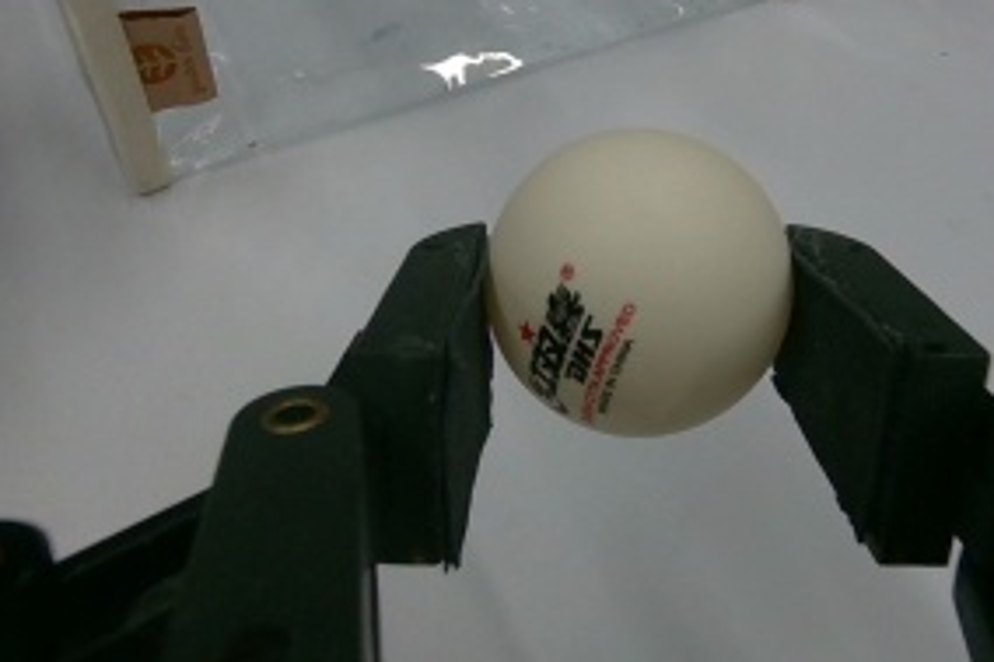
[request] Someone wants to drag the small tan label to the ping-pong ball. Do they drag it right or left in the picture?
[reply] right
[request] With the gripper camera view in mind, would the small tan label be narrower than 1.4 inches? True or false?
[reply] true
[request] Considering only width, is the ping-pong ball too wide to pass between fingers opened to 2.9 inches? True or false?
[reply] false
